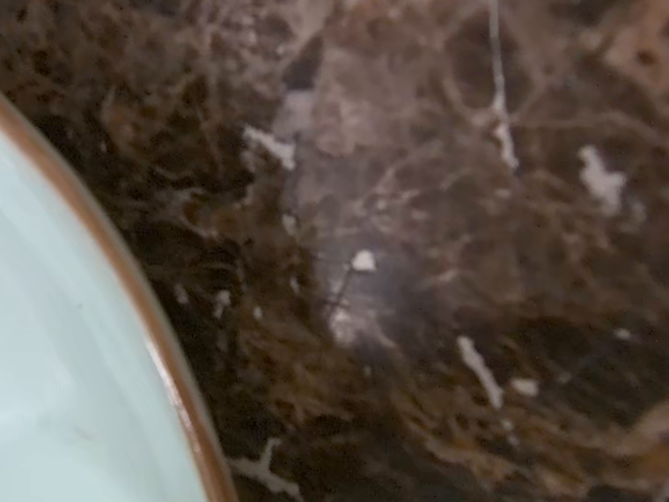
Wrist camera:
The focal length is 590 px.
(1) hey which is further back, the surface at (463, 88) or the surface at (277, 459)
Tell me briefly.
Solution: The surface at (277, 459) is the farther one.
(2) Next, the distance between the surface at (423, 245) and the surface at (277, 459). A rough figure will do. Tell me briefly.
Solution: About 0.04 m.
(3) If I'm looking through this camera, how far away is the surface at (423, 245)? A rough figure will do. Tell me briefly.
Solution: About 0.08 m.
(4) In three-dimensional space, how far apart are the surface at (463, 88) and the surface at (615, 323)? A rough figure will do. Tell me briefly.
Solution: Close to 0.03 m.
(5) What's the depth of the surface at (136, 165) in this frame? A rough figure will do. Tell me briefly.
Solution: Close to 0.09 m.
